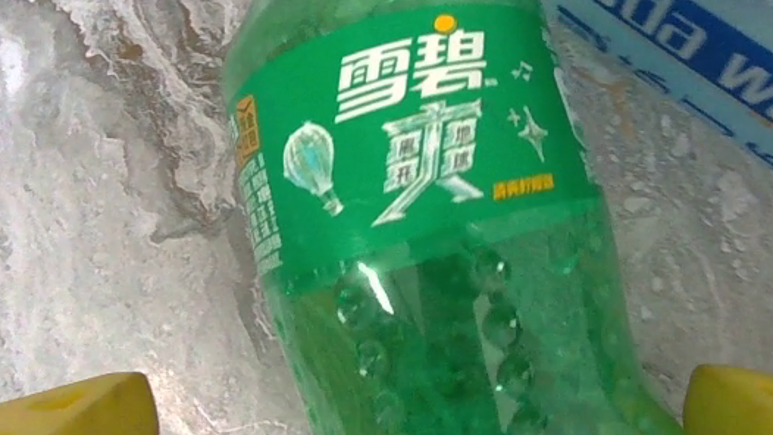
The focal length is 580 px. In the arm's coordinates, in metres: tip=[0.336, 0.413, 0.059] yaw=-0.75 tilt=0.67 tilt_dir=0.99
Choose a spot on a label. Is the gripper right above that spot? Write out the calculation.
Label: at (404, 128)
Where the gripper would land: (421, 397)
Error right in the image ~ 0.002 m
Error up in the image ~ 0.037 m
Image right, in the arm's axes = (cos(yaw), sin(yaw)) = (cos(-0.75), sin(-0.75)) = (0.732, -0.682)
Image up, in the arm's axes = (-sin(yaw), cos(yaw)) = (0.682, 0.732)
Move = error right * image right + error up * image up = 0.002 * (0.732, -0.682) + 0.037 * (0.682, 0.732) = (0.027, 0.026) m
Target = tip + move = (0.336, 0.413) + (0.027, 0.026) = (0.363, 0.439) m
Distance to move = sqrt(0.027**2 + 0.026**2) = 0.037 m
Lined up (within 0.02 m)? 0.037 >= 0.02, so no
